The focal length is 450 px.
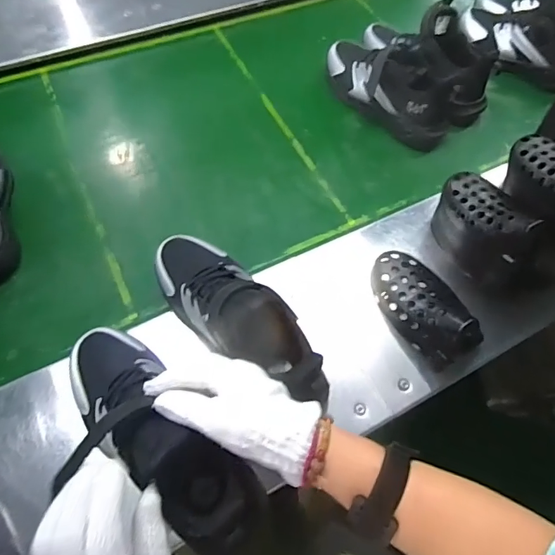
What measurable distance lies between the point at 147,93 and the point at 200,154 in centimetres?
17.0

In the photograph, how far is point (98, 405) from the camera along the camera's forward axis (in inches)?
17.87

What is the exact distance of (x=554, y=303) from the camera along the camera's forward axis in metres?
0.57

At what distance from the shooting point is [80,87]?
781 mm

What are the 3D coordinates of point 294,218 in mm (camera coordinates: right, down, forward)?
(27, -90, 676)

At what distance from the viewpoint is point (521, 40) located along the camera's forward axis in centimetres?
78.5

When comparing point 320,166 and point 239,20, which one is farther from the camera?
point 239,20

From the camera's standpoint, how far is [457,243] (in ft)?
1.97

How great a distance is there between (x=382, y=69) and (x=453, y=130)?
175 millimetres

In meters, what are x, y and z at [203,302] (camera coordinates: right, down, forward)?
(-0.078, 0.026, 0.477)

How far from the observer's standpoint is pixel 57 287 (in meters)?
0.60

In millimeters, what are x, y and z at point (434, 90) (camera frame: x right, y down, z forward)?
(244, -291, 674)

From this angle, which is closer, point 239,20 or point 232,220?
point 232,220

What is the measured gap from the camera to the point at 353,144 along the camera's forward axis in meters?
0.74

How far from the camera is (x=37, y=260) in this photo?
614mm

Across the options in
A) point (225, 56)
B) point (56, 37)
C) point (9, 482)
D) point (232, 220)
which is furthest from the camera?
point (56, 37)

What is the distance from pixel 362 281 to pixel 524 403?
2.176ft

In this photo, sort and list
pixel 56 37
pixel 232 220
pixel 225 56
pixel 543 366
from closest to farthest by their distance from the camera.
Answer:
pixel 232 220
pixel 225 56
pixel 543 366
pixel 56 37

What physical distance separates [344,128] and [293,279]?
1.036 feet

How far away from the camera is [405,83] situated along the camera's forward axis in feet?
2.27

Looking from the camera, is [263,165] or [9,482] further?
[263,165]

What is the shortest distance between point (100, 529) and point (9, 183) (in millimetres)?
550

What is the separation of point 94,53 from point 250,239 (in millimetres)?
483
